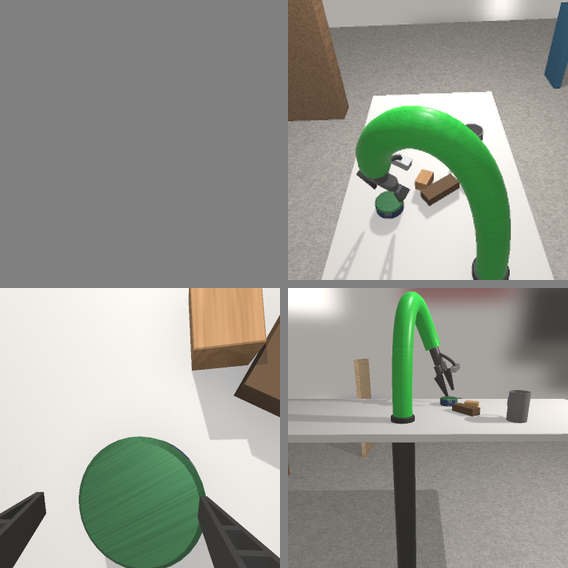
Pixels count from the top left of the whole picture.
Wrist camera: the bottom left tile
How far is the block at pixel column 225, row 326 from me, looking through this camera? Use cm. ~12.4 cm
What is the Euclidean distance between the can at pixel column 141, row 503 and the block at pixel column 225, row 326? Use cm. ~12.0 cm
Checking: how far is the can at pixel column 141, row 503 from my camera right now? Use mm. ~129 mm
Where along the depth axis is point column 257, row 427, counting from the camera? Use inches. ~5.9 in
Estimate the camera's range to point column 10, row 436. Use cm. ~19.5 cm
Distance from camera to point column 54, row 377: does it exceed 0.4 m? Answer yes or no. No
